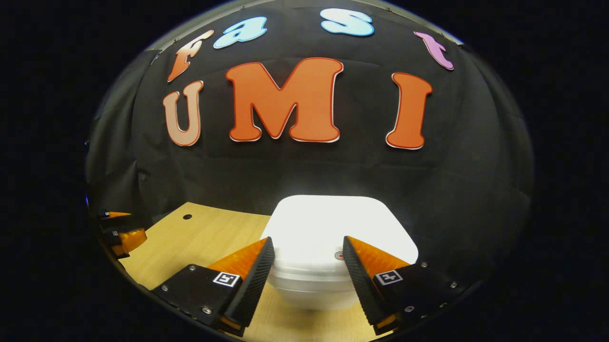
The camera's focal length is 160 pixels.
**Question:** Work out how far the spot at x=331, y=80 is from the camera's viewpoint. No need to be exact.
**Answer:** about 34 cm

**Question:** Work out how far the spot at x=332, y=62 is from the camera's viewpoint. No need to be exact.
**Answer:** about 31 cm

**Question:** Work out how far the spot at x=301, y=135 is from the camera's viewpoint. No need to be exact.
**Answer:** about 43 cm

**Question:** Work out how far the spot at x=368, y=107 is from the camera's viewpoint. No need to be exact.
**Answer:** about 37 cm

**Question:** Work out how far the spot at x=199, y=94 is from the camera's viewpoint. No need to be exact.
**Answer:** about 38 cm

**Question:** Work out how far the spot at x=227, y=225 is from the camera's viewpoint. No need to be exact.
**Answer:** about 54 cm

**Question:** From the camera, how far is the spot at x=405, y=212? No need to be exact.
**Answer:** about 52 cm

